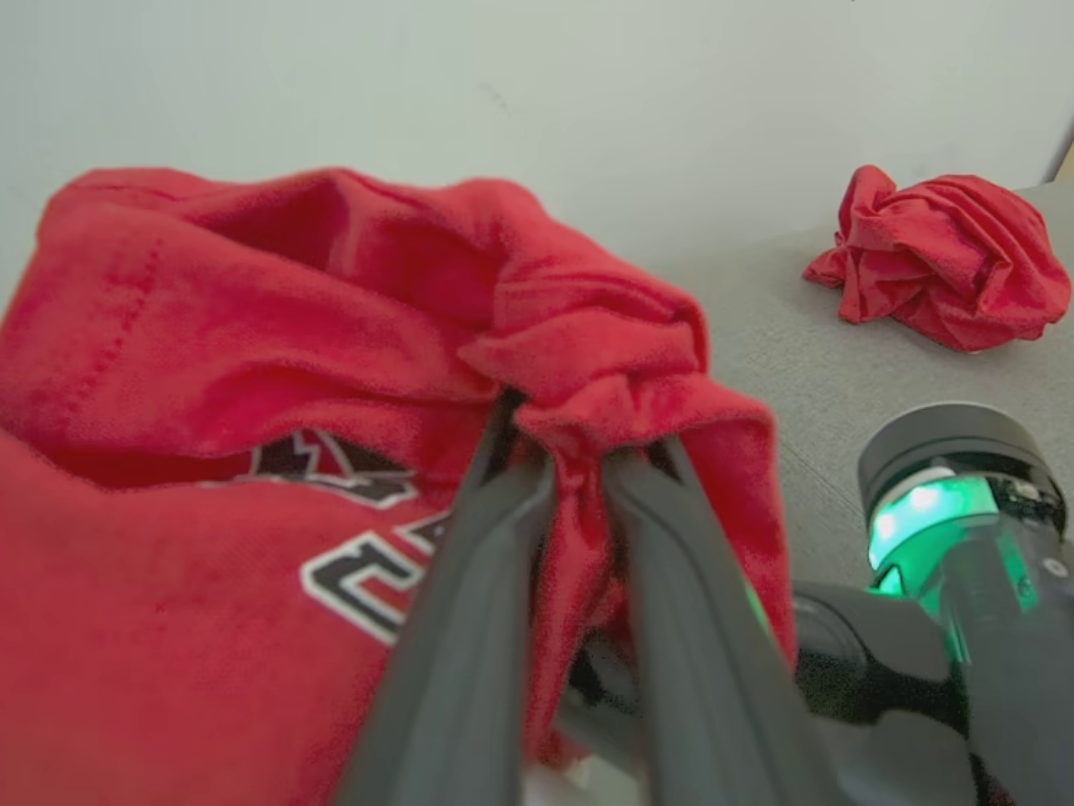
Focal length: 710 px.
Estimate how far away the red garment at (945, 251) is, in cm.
55.7
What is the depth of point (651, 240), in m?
0.985
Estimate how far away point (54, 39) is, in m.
0.524
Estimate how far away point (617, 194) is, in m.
0.907
